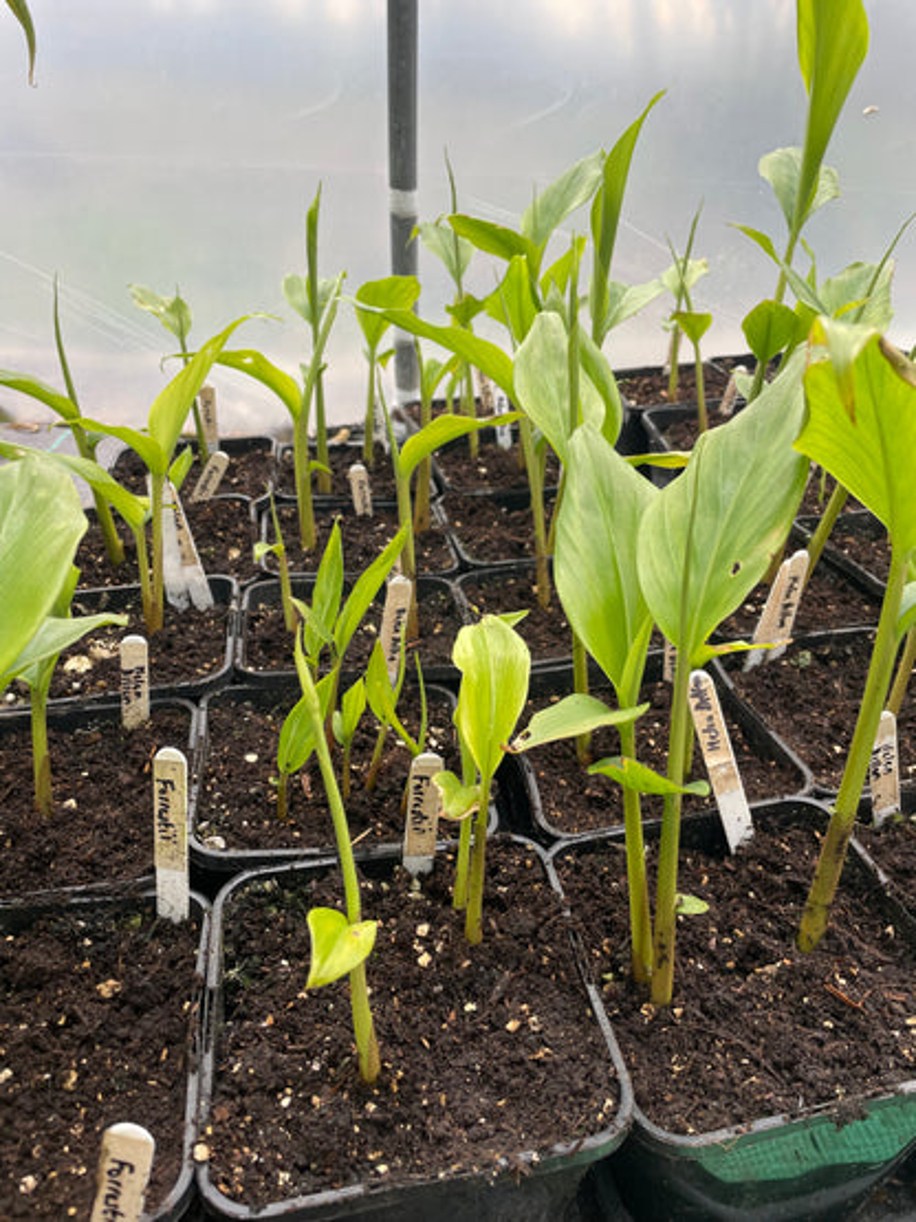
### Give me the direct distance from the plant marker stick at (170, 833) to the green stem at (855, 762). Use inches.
Best guess: 6.4 in.

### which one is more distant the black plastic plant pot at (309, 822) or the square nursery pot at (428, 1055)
The black plastic plant pot is the farther one.

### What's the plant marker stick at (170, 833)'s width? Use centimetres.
Just about 0.8 cm.

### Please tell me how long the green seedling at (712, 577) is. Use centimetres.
Somewhere around 13.8 cm.

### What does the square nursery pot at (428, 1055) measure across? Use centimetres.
That'd be about 9.3 cm.

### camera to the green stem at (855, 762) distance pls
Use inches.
About 12.4 in.

